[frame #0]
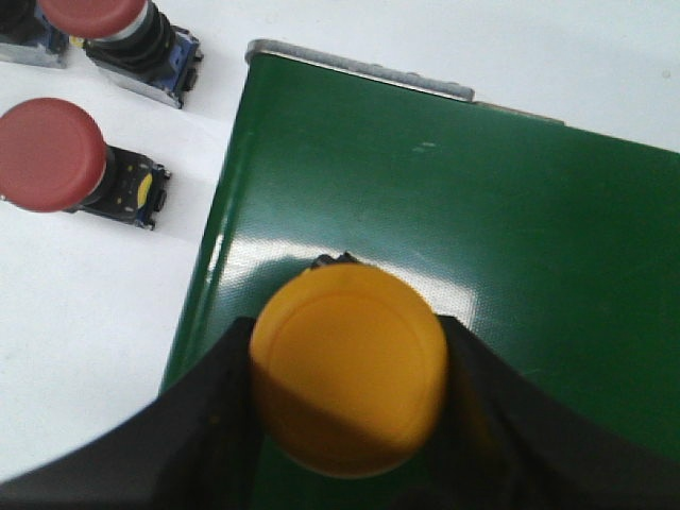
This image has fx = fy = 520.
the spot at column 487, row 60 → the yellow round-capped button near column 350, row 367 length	0.201 m
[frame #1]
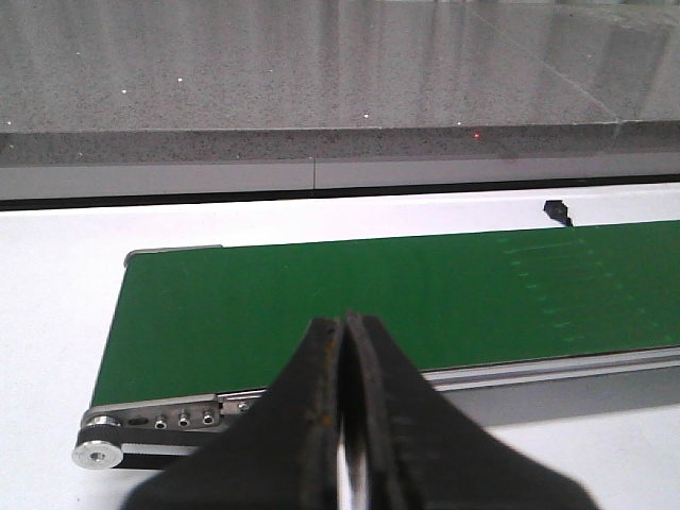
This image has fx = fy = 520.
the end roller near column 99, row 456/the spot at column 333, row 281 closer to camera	the end roller near column 99, row 456
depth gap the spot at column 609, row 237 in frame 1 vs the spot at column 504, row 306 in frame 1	0.079 m
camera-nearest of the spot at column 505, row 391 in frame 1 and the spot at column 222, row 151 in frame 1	the spot at column 505, row 391 in frame 1
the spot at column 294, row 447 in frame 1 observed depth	0.066 m
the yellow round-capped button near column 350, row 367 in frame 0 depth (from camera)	0.099 m
